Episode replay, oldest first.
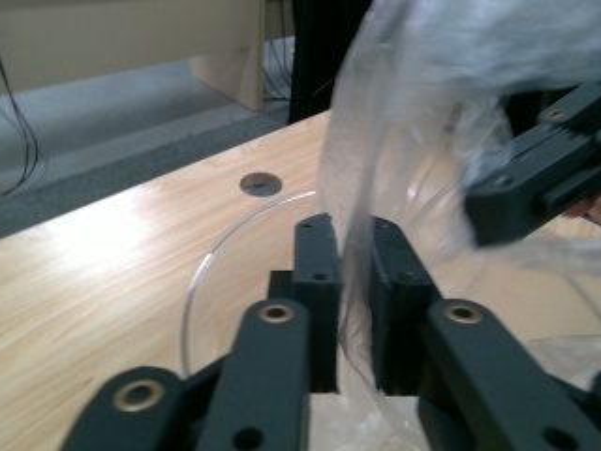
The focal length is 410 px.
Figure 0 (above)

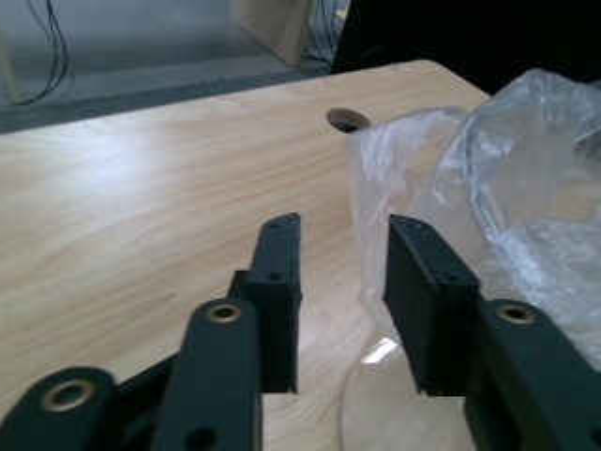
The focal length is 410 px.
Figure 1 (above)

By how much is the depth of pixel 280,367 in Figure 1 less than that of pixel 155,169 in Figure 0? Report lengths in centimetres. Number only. 154
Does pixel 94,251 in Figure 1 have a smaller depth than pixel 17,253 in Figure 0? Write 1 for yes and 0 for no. 1
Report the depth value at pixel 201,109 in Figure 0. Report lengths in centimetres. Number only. 203
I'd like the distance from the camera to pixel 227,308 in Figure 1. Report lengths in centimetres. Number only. 7
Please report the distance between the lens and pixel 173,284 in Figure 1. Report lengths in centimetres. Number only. 25
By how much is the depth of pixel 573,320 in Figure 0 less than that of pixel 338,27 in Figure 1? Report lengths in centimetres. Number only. 174
